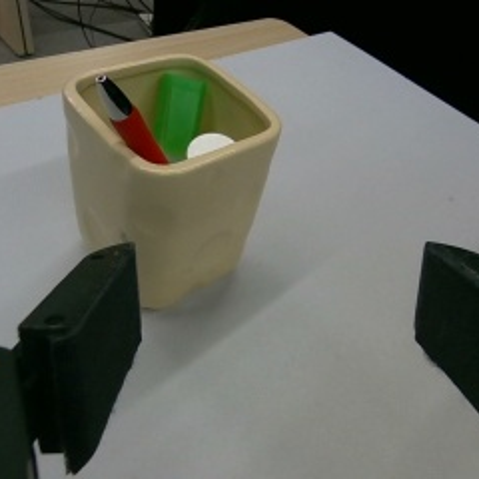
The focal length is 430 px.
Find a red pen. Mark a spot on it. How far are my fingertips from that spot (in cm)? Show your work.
Where the fingertips would meet: at (280, 268), depth ~ 11.4 cm
Red pen: at (124, 114), depth ~ 16.1 cm
Ahead = object depth - fingertip depth = 16.1 - 11.4 = 4.7 cm
Right of the fingertips ~ -5.4 cm
Down from the fingertips ~ -5.4 cm
Distance = sqrt(ahead**2 + right**2 + down**2) = sqrt(4.7**2 + (-5.4)**2 + (-5.4)**2) = 9.0 cm
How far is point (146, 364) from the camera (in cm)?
23.5
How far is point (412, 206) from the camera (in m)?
0.37
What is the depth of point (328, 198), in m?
0.36
